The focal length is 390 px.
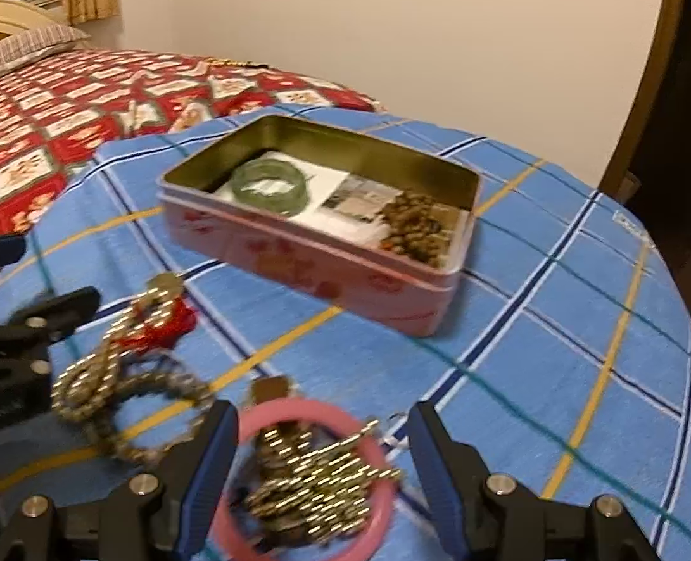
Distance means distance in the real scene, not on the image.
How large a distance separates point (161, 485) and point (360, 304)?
0.530ft

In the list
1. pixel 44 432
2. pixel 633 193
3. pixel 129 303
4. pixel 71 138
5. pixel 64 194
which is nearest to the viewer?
pixel 44 432

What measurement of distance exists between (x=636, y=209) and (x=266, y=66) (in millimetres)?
2115

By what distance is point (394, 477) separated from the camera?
14.5 cm

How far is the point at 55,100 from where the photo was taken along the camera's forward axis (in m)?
0.562

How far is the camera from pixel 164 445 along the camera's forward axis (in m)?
0.149

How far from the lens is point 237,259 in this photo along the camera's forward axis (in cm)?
23.7

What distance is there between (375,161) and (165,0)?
2.426 metres

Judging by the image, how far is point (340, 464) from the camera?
0.142 metres

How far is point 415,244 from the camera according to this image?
0.241 metres

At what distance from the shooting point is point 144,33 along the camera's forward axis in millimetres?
1784

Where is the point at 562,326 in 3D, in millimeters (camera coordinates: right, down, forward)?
(150, 29, 236)

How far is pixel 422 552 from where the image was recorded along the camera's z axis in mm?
128

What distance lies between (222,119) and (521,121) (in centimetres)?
116.8

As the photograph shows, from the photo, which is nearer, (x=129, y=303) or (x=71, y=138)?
(x=129, y=303)

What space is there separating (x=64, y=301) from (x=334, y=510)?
0.142 m

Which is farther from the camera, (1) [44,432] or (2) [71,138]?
(2) [71,138]

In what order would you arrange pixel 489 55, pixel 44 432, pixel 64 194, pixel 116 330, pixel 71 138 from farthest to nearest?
pixel 489 55
pixel 71 138
pixel 64 194
pixel 116 330
pixel 44 432

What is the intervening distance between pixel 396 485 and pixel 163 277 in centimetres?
17.4

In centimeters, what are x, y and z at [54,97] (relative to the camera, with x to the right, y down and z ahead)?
(-60.3, -40.7, 58.1)

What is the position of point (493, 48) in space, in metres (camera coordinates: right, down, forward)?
(0.521, -0.808, 1.099)

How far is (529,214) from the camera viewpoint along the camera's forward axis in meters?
0.336

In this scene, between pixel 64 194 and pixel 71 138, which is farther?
pixel 71 138
